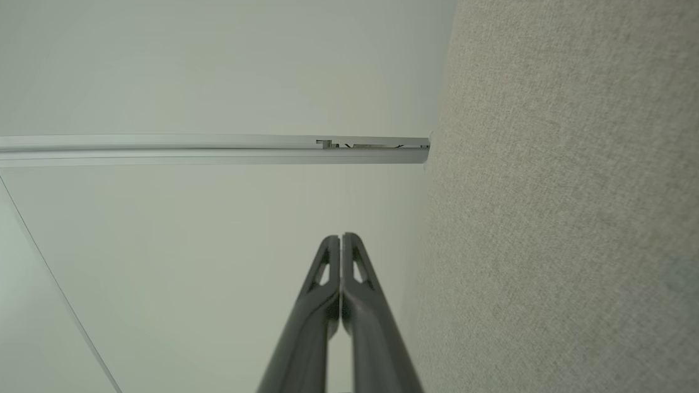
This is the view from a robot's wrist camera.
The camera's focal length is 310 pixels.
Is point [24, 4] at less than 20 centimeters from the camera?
No.

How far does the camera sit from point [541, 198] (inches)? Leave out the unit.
7.5

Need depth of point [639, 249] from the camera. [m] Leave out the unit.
0.132

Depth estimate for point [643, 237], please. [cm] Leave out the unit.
13.1

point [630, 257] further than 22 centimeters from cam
No.

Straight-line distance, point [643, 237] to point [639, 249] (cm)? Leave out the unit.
0.5

